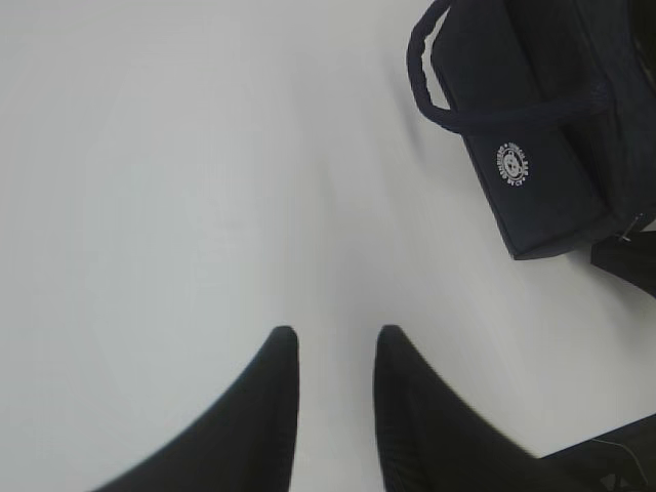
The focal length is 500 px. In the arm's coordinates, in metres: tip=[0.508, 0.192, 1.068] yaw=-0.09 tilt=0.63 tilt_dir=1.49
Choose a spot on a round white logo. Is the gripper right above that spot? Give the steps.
Round white logo: at (513, 165)
Spot straight below the gripper: (335, 365)
Error right in the picture ≈ 0.136 m
Error up in the picture ≈ 0.150 m
Picture right, in the arm's axes = (cos(yaw), sin(yaw)) = (cos(-0.09), sin(-0.09)) = (0.996, -0.090)
Picture up, in the arm's axes = (-sin(yaw), cos(yaw)) = (0.090, 0.996)
Move = error right × picture right + error up × picture up = 0.136 × (0.996, -0.090) + 0.150 × (0.090, 0.996) = (0.149, 0.137) m
Target = tip + move = (0.508, 0.192) + (0.149, 0.137) = (0.657, 0.329) m
Length of the move = √(0.149² + 0.137²) = 0.202 m
Lined up (within 0.02 m)? 0.202 ≥ 0.02, so no
